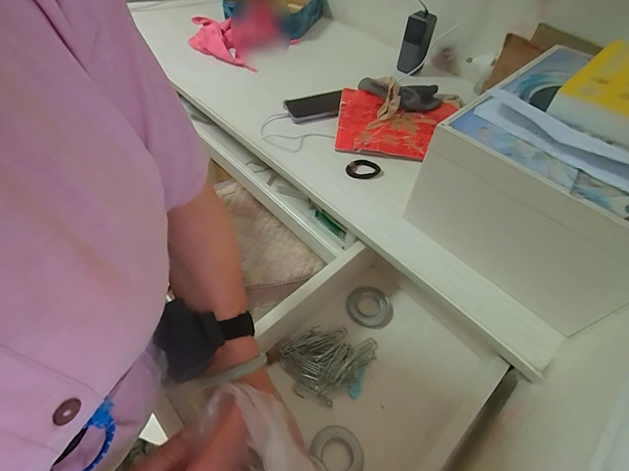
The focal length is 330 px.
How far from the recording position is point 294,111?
73.1cm

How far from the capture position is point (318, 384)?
54.4cm

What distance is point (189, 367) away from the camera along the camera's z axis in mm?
303

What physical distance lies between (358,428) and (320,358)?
0.379 feet

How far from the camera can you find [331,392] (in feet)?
1.774

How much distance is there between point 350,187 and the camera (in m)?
0.610

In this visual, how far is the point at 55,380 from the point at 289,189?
0.633 m

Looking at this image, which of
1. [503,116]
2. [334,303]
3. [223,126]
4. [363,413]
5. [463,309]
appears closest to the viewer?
[503,116]

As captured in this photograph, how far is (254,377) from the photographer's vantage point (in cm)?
31.2

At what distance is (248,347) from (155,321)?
14.1 centimetres

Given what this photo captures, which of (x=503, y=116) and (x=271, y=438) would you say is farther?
(x=503, y=116)

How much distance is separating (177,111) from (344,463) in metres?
0.498

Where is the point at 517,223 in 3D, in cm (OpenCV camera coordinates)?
(25.5, -1.5, 41.8)

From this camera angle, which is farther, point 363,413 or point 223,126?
point 223,126

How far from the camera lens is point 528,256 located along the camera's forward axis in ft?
1.427

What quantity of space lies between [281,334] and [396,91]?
513mm

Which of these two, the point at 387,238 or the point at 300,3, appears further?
the point at 300,3

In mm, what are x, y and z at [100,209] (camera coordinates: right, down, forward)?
(-109, -13, 169)

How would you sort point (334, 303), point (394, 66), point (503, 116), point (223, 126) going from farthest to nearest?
point (394, 66) > point (223, 126) > point (334, 303) > point (503, 116)

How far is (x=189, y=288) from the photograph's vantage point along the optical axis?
1.090 ft

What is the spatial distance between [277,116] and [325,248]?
314 mm

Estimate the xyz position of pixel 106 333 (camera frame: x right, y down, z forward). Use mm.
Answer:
(-109, 51, 174)

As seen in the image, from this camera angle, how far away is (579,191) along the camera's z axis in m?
0.353
